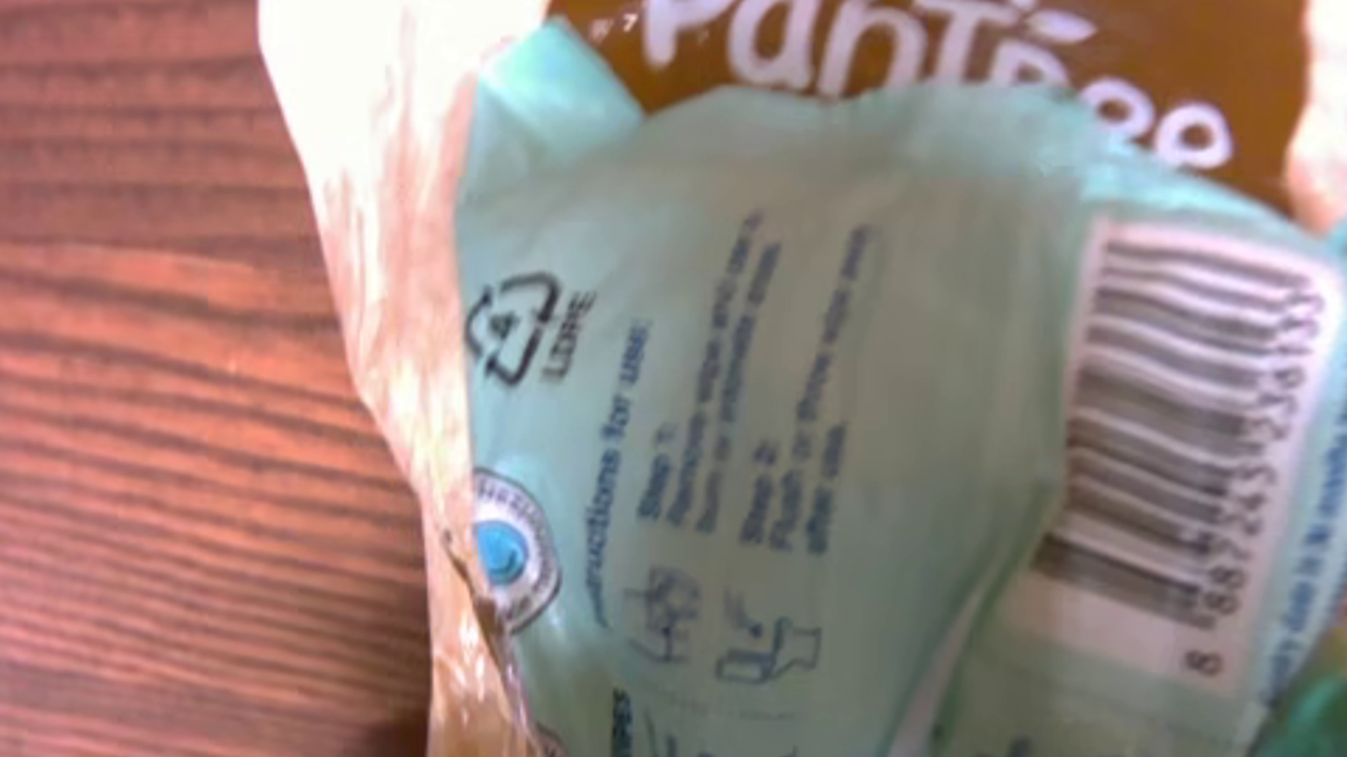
The span of the barcode located at (1207, 310) from edge to edge is 2.1 centimetres.
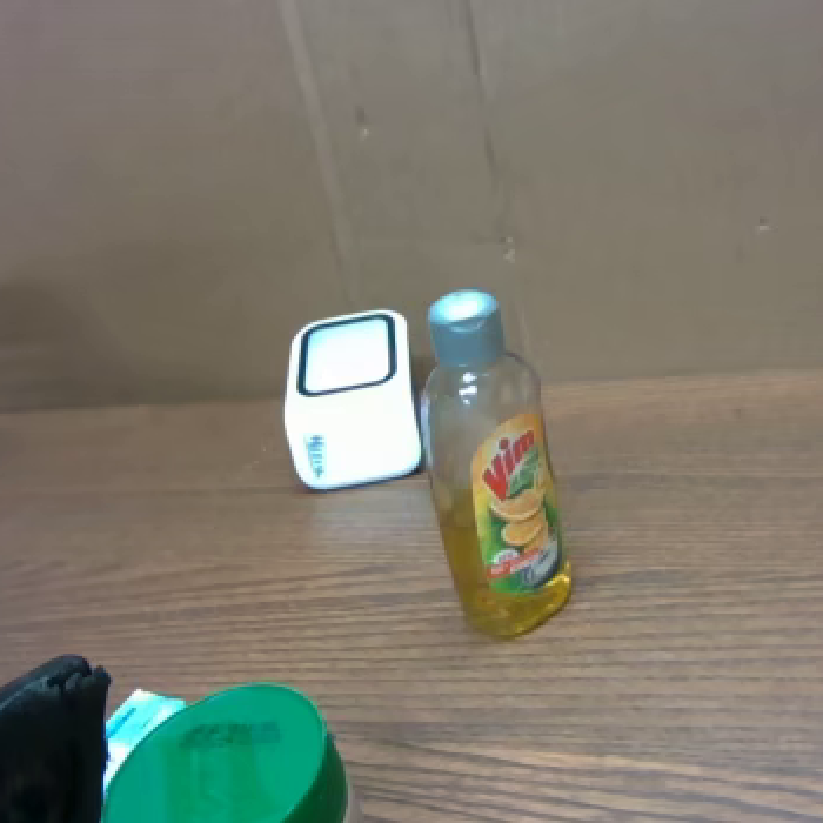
The span of the yellow bottle located at (480, 400) from edge to edge is 5.5 centimetres.
